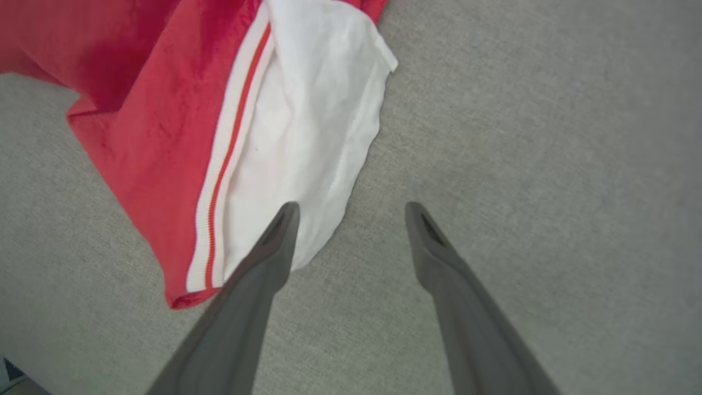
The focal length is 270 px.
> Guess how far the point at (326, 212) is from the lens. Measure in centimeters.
I'd estimate 14.4 centimetres.
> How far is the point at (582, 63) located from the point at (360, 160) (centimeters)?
It comes to 14.5 centimetres.
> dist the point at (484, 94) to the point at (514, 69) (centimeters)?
2.4 centimetres
